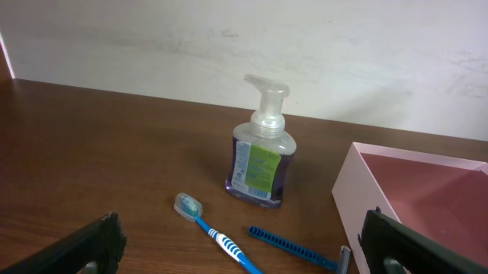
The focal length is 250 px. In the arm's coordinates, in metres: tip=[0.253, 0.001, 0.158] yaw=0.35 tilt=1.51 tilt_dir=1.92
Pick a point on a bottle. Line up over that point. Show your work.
Bottle: at (264, 145)
Where the gripper would land: below the image
Error right in the image ≈ 0.034 m
Error up in the image ≈ 0.183 m
Image right, in the arm's axes = (cos(yaw), sin(yaw)) = (cos(0.35), sin(0.35)) = (0.939, 0.343)
Image up, in the arm's axes = (-sin(yaw), cos(yaw)) = (-0.343, 0.939)
Move = error right × image right + error up × image up = 0.034 × (0.939, 0.343) + 0.183 × (-0.343, 0.939) = (-0.031, 0.183) m
Goal = tip + move = (0.253, 0.001) + (-0.031, 0.183) = (0.222, 0.184) m
Distance to move = √((-0.031)² + 0.183²) = 0.186 m
Lined up before the move (within 0.02 m)? 0.186 ≥ 0.02, so no
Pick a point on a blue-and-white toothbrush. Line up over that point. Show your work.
Blue-and-white toothbrush: at (187, 205)
Where the gripper would land: below the image
Error right in the image ≈ -0.050 m
Error up in the image ≈ 0.155 m
Image right, in the arm's axes = (cos(yaw), sin(yaw)) = (cos(0.35), sin(0.35)) = (0.939, 0.343)
Image up, in the arm's axes = (-sin(yaw), cos(yaw)) = (-0.343, 0.939)
Move = error right × image right + error up × image up = -0.050 × (0.939, 0.343) + 0.155 × (-0.343, 0.939) = (-0.100, 0.128) m
Goal = tip + move = (0.253, 0.001) + (-0.100, 0.128) = (0.153, 0.129) m
Distance to move = √((-0.100)² + 0.128²) = 0.162 m
Lined up before the move (within 0.02 m)? 0.162 ≥ 0.02, so no
